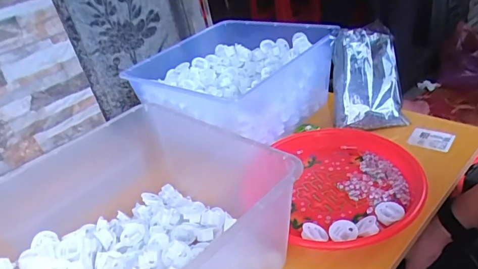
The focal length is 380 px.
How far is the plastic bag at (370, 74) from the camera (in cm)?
63.8
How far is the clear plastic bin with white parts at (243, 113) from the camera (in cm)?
72.5
